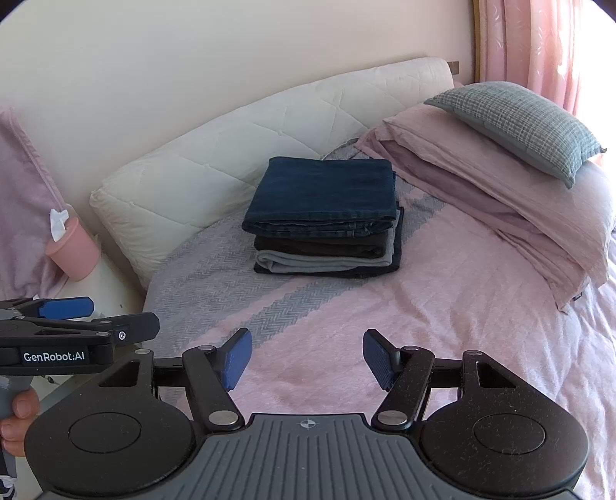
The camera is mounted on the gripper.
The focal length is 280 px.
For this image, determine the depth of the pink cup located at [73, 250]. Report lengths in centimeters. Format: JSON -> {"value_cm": 60}
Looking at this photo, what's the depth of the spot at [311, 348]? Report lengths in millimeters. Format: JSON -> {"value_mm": 480}
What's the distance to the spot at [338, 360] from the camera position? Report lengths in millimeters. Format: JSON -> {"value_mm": 461}
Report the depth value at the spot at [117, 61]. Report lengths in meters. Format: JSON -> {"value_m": 0.50}
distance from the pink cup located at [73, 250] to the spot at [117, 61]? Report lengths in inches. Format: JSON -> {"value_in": 21}
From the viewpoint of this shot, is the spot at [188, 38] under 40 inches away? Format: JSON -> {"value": true}
